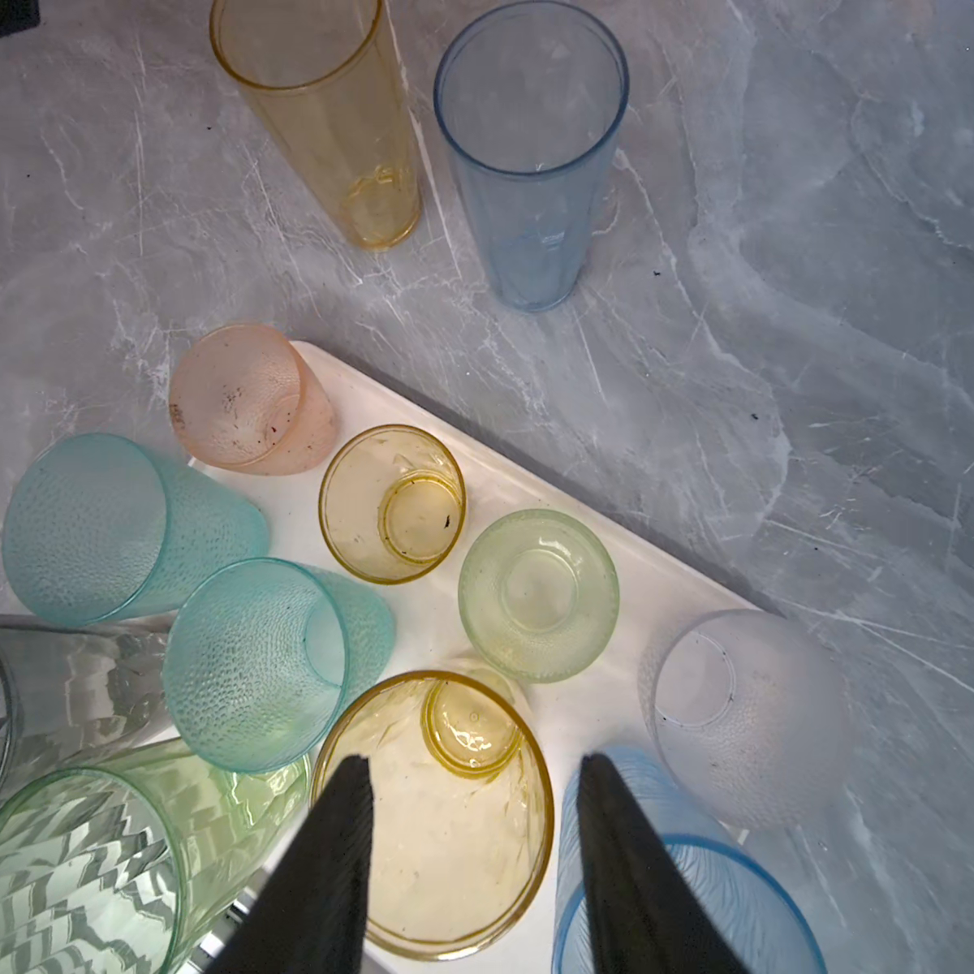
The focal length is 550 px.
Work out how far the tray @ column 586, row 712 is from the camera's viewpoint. 31.1 centimetres.
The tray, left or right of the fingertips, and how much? Right 6.1 centimetres.
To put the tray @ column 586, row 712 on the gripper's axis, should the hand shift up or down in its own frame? Down.
